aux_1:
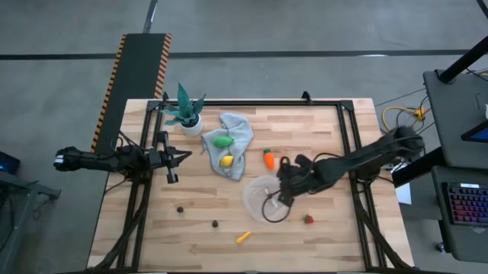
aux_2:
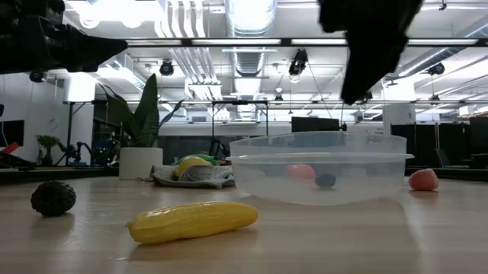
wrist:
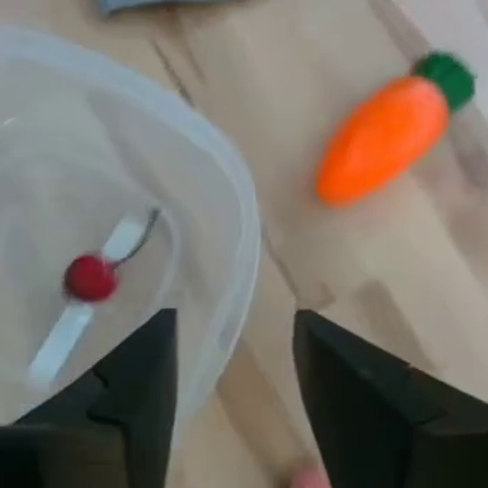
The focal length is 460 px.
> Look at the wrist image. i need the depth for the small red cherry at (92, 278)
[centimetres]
21.4 cm.
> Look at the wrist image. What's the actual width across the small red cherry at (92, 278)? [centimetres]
2.4 cm.
